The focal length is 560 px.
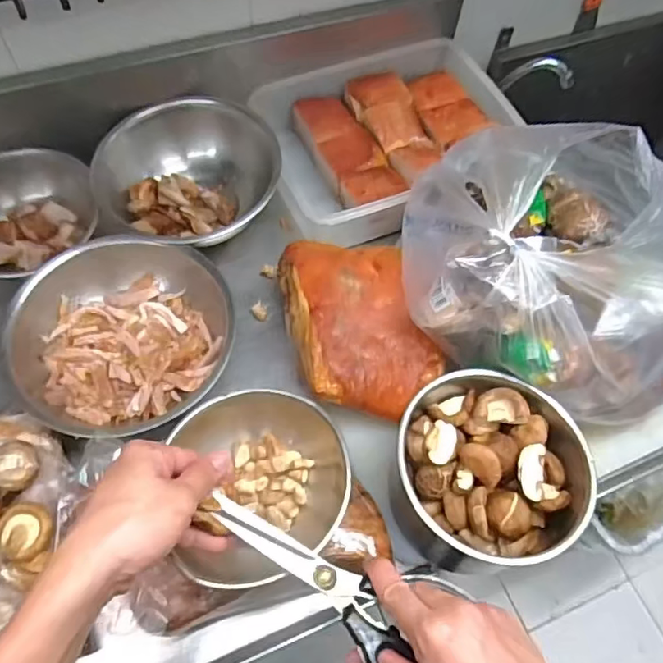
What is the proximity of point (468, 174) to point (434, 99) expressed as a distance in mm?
323

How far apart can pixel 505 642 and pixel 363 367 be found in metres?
0.297

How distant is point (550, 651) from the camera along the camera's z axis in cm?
131.4

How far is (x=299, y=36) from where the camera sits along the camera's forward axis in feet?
2.651

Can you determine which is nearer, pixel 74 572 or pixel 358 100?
pixel 74 572

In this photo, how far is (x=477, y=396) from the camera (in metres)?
0.566

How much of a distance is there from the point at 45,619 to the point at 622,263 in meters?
0.518

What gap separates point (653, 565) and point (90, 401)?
1.401 meters

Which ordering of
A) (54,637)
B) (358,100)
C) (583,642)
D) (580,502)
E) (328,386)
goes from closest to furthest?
(54,637)
(580,502)
(328,386)
(358,100)
(583,642)

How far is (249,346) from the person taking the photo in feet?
2.316

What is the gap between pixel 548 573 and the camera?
136.2cm

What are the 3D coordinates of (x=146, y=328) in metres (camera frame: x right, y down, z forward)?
(-0.219, -0.003, 0.665)

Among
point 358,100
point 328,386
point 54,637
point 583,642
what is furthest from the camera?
point 583,642

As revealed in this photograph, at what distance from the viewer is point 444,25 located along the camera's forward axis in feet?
2.791

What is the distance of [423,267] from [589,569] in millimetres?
1148

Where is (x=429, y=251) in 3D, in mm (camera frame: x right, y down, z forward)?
(108, -88, 619)

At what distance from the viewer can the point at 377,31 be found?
829 mm

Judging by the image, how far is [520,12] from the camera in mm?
999

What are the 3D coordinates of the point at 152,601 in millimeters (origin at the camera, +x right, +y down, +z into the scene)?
(-153, 230, 481)

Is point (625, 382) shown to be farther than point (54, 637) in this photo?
Yes

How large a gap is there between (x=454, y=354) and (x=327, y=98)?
1.487ft

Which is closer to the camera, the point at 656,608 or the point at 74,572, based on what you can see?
the point at 74,572

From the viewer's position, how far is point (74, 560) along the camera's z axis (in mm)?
337
